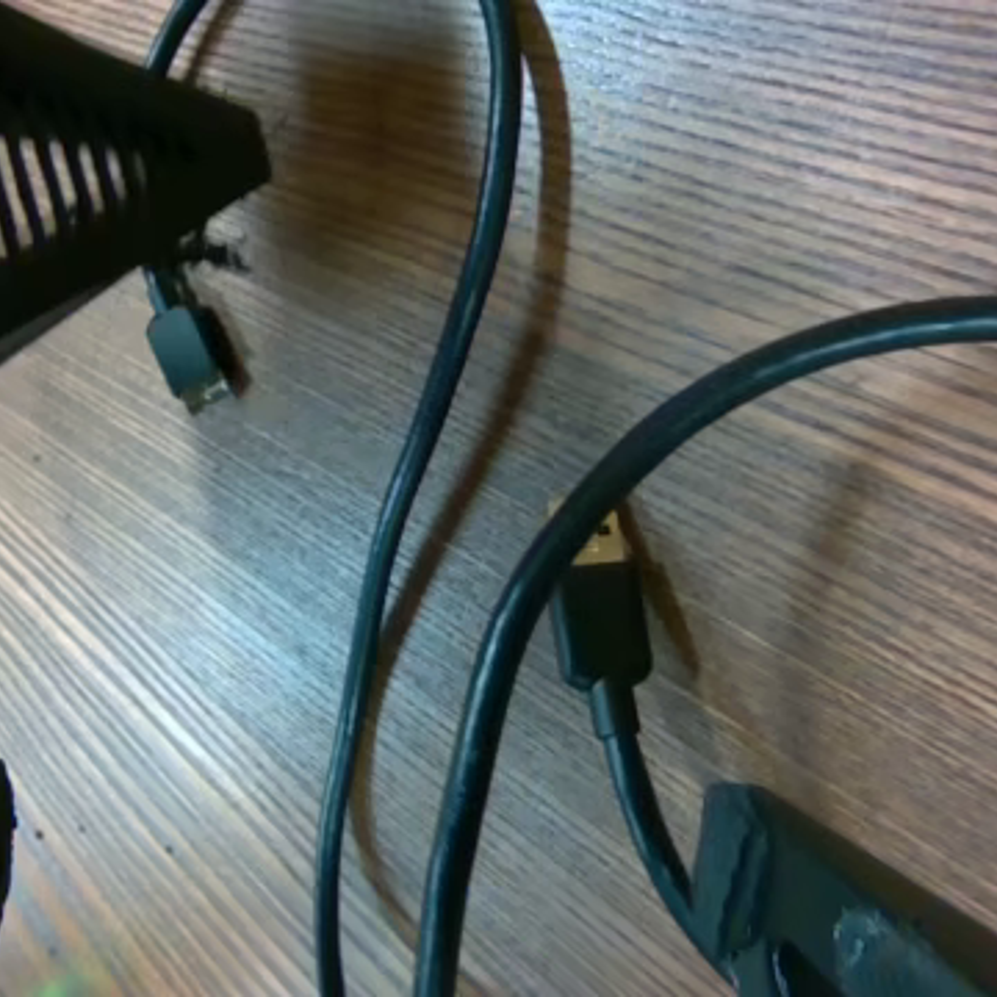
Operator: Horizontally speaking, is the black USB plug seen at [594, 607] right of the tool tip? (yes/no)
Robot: yes
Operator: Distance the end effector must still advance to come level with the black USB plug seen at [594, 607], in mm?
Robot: about 56 mm
